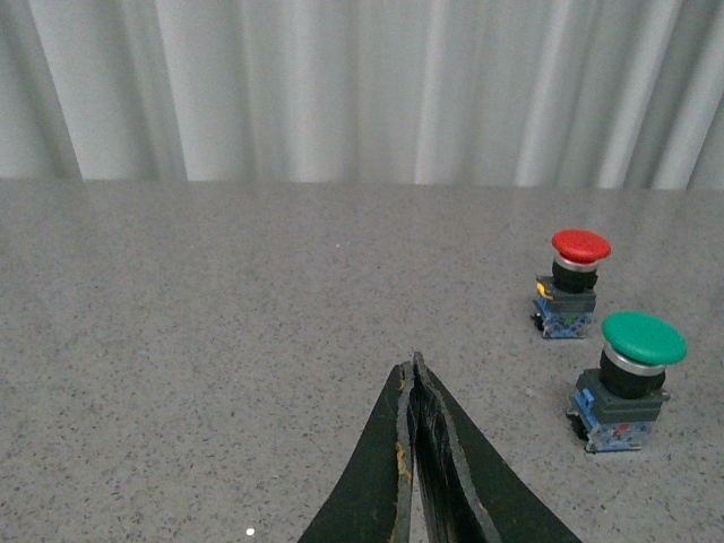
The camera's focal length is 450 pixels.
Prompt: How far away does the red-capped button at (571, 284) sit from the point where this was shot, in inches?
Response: 12.3

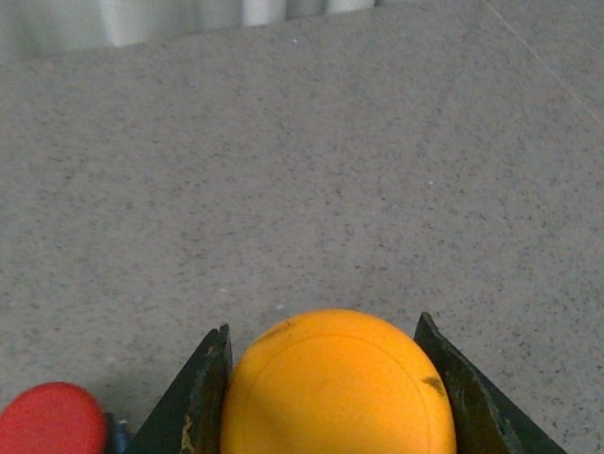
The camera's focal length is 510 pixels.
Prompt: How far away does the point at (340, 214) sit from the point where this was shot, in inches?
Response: 12.7

